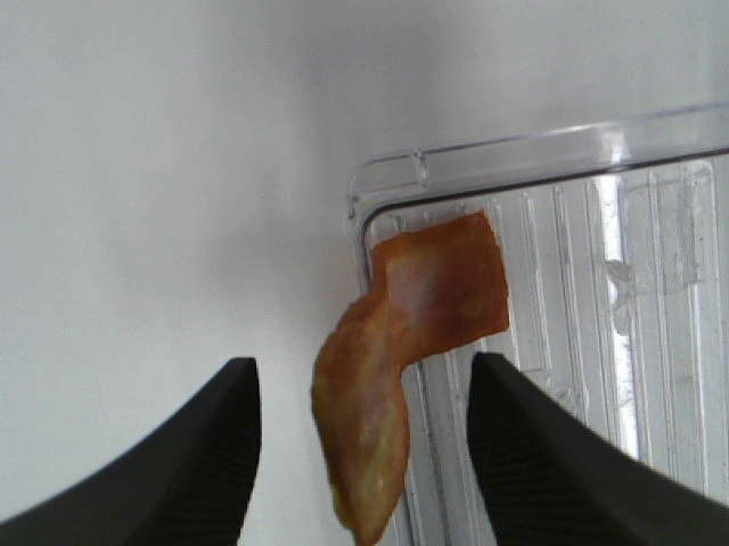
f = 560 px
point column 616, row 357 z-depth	8.1 inches
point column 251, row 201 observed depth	7.4 inches
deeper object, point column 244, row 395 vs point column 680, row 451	point column 680, row 451
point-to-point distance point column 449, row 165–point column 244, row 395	4.5 inches
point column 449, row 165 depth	7.5 inches
